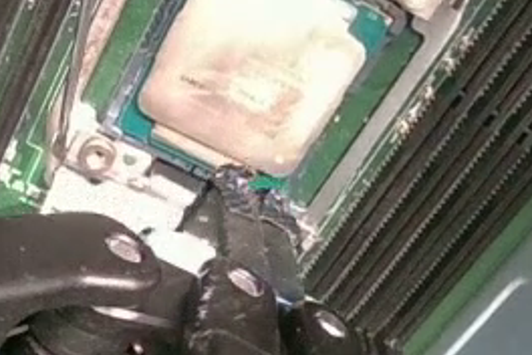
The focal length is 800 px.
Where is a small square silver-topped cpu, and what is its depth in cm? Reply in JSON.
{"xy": [256, 65], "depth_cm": 18.3}
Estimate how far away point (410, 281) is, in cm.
22.2
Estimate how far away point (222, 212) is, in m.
0.15
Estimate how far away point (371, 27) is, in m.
0.18
